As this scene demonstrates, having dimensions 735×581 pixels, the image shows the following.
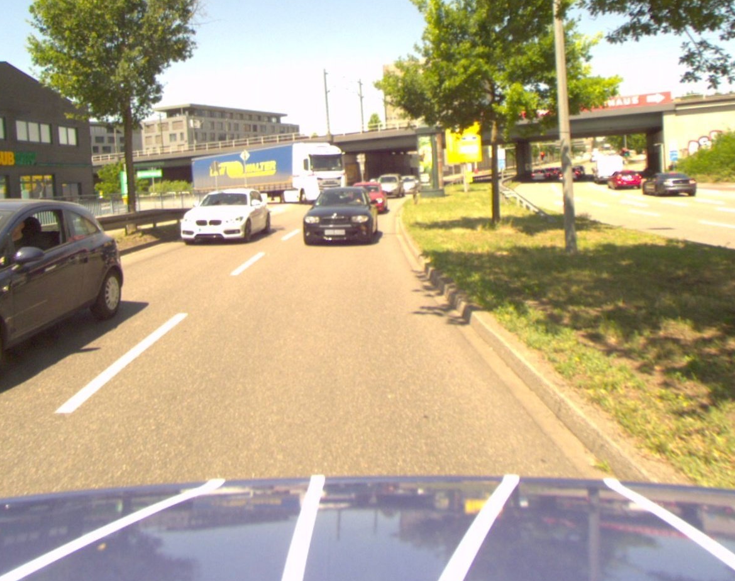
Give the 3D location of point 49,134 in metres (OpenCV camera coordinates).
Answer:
(-18.15, -8.76, 30.11)

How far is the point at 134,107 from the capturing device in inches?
611

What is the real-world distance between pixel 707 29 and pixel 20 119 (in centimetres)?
3001

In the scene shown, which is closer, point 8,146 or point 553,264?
point 553,264

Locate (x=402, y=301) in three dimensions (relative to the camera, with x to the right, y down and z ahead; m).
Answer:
(0.45, 0.11, 8.15)

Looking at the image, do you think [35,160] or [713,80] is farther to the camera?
[35,160]

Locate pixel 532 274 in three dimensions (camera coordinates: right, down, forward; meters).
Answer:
(2.47, -0.30, 9.07)

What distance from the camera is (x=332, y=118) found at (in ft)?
226

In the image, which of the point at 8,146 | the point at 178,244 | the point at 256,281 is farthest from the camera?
the point at 8,146

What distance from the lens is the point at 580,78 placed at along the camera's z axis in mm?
15175

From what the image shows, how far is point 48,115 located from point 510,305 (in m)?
31.4

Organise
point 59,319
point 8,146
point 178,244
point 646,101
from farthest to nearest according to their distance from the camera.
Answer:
point 646,101 > point 8,146 > point 178,244 > point 59,319

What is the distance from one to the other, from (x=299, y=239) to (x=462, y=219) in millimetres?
6377

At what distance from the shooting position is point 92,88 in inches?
504

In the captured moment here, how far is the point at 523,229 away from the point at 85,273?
12723mm

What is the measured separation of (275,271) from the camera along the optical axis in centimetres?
1106

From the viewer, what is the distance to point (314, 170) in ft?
114

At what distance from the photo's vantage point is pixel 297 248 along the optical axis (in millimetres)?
14429

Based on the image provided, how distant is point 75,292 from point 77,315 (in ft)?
0.82

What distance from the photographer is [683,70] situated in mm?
6673

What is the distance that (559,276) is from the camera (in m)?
9.01

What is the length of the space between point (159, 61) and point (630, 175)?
1464 inches

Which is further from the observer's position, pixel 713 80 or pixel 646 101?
pixel 646 101
